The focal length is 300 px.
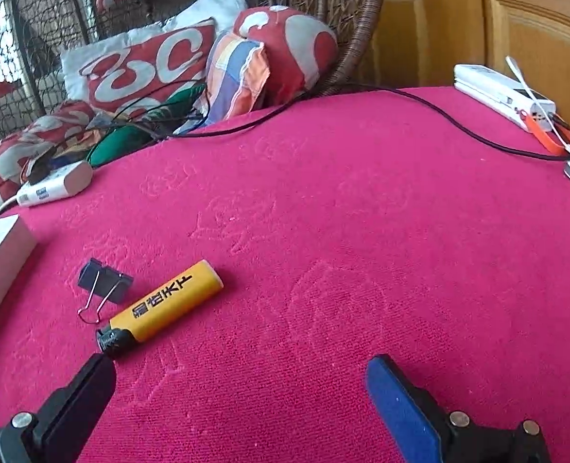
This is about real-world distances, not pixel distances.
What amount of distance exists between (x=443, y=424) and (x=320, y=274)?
0.108m

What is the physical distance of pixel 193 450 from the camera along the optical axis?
100mm

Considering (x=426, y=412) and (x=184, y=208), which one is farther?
(x=184, y=208)

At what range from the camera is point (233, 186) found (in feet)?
0.796

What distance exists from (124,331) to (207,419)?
0.218 feet

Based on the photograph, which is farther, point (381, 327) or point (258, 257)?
point (258, 257)

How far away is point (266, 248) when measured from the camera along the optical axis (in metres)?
0.184

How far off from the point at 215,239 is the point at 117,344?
0.310 feet

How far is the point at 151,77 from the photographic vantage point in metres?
0.631

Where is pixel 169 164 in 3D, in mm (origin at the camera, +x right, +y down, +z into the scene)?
(-121, -74, 299)

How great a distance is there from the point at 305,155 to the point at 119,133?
363 mm

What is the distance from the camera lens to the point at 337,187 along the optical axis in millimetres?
218

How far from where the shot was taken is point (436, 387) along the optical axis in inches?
4.18

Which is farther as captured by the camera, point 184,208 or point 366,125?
point 366,125

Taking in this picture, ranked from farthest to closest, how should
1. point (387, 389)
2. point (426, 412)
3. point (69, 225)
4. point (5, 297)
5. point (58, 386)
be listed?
1. point (69, 225)
2. point (5, 297)
3. point (58, 386)
4. point (387, 389)
5. point (426, 412)

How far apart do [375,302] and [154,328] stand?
117mm

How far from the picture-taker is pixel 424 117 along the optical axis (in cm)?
28.8

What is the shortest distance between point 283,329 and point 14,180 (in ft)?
1.746

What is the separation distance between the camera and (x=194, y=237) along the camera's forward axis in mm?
204

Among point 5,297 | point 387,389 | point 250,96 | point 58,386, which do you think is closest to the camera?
point 387,389

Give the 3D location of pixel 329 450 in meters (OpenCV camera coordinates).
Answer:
(0.022, 0.086, 0.096)

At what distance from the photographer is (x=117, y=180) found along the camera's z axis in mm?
301

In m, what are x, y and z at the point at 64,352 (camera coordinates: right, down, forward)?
(-0.142, 0.076, 0.143)
